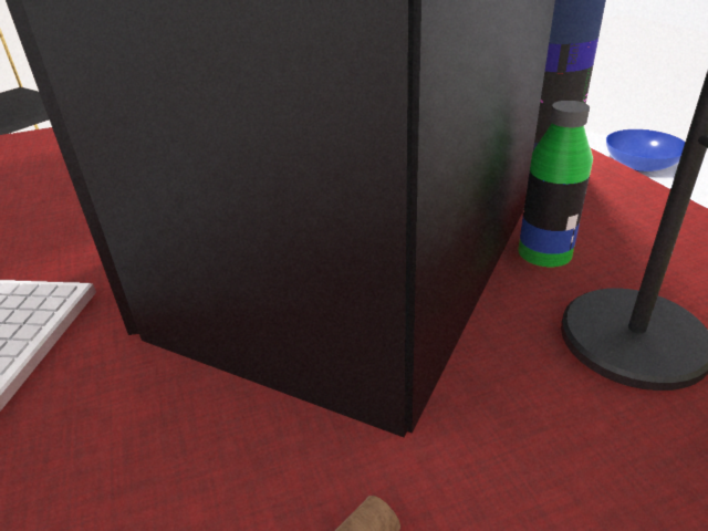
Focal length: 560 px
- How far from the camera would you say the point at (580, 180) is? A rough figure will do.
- That's 19 inches.
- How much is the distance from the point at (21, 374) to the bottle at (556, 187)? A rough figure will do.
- Close to 18 inches.
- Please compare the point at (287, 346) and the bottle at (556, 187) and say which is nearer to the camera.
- The point at (287, 346).
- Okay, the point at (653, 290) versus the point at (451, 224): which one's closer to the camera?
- Looks like the point at (451, 224).
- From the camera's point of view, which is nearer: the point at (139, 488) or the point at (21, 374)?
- The point at (139, 488) is nearer.
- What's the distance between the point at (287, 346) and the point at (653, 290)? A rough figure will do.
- About 11 inches, straight-line.
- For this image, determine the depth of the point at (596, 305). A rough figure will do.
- The point at (596, 305) sits about 18 inches away.
